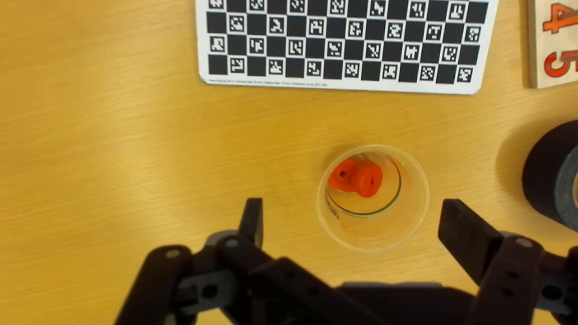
Query: What's the depth to the point at (x=273, y=242)?
Result: The point at (x=273, y=242) sits about 0.404 meters away.
Query: The point at (x=454, y=40) — depth?
Result: 0.339 meters.
Query: At what distance from the camera does the point at (x=332, y=173) appear?
Result: The depth is 0.355 meters.
